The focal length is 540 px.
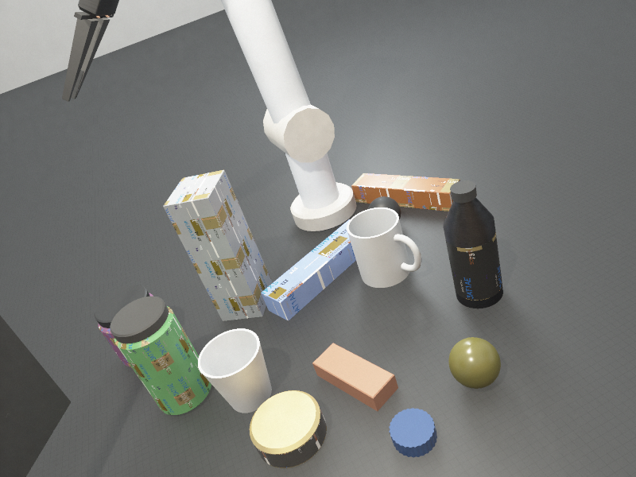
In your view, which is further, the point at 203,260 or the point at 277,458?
the point at 203,260

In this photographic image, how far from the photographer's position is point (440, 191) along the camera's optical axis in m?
0.910

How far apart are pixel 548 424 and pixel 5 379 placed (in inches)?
22.12

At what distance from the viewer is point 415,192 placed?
93.7cm

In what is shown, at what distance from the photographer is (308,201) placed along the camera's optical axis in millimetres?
981

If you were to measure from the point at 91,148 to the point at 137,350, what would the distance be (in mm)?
1353

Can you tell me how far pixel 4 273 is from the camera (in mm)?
1213

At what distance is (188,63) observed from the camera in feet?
8.004

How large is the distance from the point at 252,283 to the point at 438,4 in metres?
1.662

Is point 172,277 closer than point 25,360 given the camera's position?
No

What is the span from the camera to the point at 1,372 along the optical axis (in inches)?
21.91

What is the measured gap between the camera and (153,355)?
2.137 ft

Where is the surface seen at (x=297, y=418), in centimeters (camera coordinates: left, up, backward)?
(2.3, -20.3, -61.2)

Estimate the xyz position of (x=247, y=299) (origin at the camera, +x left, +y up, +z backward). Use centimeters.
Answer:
(10.6, -9.1, -81.5)

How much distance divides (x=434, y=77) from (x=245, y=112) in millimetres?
575

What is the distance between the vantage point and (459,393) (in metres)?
0.620

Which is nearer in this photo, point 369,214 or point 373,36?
point 369,214
